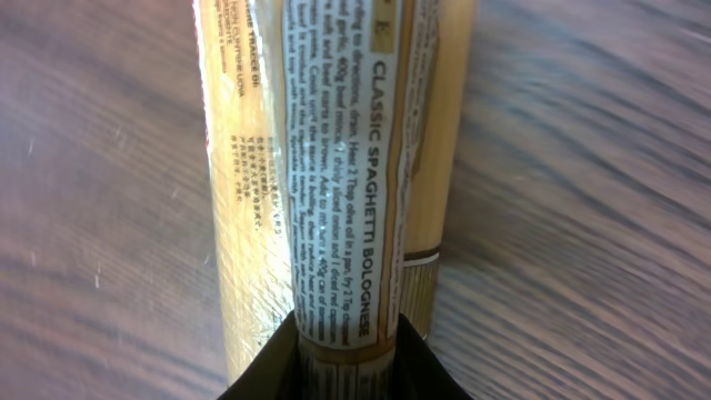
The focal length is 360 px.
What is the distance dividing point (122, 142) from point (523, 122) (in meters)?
0.135

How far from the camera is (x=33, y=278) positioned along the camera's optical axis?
0.160m

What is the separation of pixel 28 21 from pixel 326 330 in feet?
0.502

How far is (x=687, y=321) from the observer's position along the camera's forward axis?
10.2 cm

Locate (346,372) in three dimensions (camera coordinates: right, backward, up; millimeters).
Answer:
(-1, -66, -32)

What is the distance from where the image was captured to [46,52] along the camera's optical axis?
0.128 meters

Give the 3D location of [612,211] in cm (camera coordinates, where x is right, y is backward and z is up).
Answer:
(7.3, -10.0, -0.4)

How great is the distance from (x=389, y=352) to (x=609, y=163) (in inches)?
3.10

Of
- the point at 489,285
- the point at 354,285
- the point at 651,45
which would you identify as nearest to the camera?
the point at 354,285

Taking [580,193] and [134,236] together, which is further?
[134,236]

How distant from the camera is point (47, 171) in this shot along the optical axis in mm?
142

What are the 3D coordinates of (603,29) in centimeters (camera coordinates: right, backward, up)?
(6.3, -9.0, 4.3)

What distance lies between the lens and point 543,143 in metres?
0.099

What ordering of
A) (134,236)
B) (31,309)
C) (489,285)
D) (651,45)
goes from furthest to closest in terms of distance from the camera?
(31,309) → (134,236) → (489,285) → (651,45)

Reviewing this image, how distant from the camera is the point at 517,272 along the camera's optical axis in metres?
0.110

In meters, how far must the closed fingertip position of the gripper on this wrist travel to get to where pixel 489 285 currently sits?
0.047

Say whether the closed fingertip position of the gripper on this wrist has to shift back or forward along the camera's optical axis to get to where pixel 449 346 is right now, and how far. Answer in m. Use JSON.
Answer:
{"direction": "forward", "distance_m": 0.026}

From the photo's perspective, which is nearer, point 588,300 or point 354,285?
point 354,285

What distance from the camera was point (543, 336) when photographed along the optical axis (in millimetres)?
113

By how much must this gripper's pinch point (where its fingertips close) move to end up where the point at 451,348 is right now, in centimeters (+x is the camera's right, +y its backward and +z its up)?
(3.4, -2.6, -1.6)

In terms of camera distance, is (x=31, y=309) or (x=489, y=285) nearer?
(x=489, y=285)

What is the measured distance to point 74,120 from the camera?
0.436 feet

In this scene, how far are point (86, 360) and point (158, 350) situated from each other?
44 millimetres

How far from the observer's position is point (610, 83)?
9.2 cm

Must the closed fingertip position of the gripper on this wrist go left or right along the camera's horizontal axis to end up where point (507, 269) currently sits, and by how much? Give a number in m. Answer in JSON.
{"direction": "right", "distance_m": 0.048}

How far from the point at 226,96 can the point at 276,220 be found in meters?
0.036

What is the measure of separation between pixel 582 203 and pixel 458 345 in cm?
5.9
